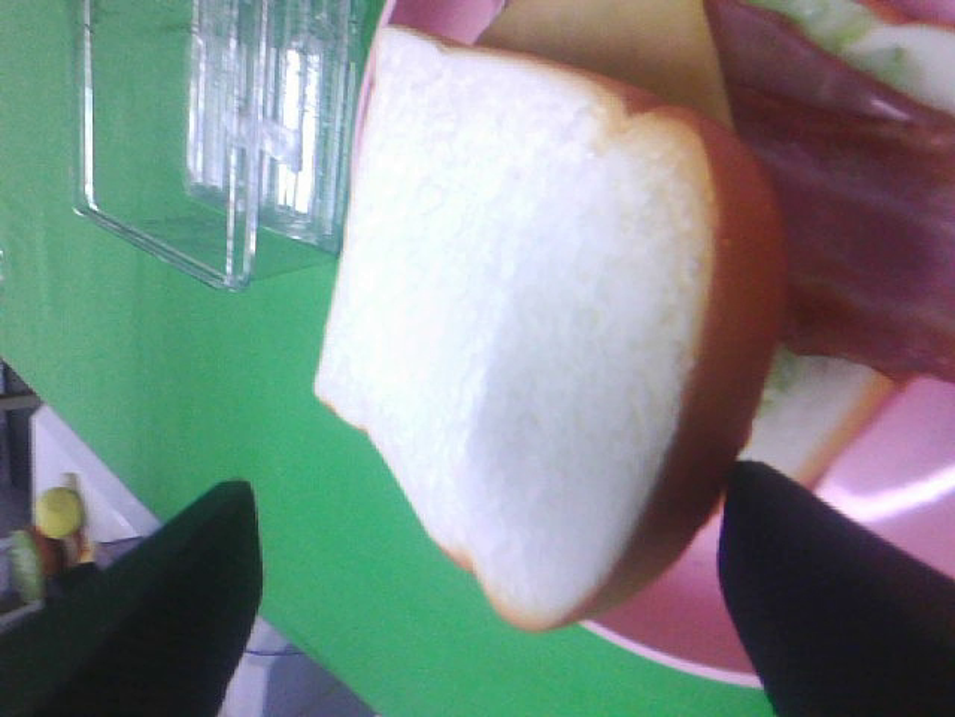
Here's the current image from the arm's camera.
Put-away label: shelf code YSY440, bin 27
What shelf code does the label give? YSY440
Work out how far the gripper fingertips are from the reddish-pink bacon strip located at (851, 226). 8.6 centimeters
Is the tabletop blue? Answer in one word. No
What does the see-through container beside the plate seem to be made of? It seems to be made of clear plastic.
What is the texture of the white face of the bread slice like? Soft, with fine pores
